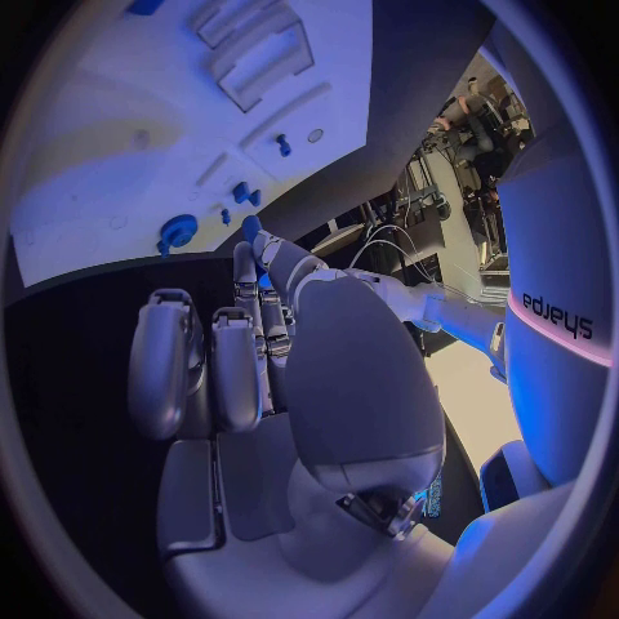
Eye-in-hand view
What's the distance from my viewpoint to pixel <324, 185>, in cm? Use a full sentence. The range from the camera to pixel <324, 185> is 36.1 cm.
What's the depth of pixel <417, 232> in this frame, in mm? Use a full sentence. From the viewpoint of this photo, pixel <417, 232> is 1267 mm away.
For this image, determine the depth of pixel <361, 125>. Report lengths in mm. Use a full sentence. The distance from the camera to pixel <361, 125> is 199 mm.
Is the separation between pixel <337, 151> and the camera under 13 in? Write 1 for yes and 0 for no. 1
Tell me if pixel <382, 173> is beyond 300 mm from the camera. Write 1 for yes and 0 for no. 1
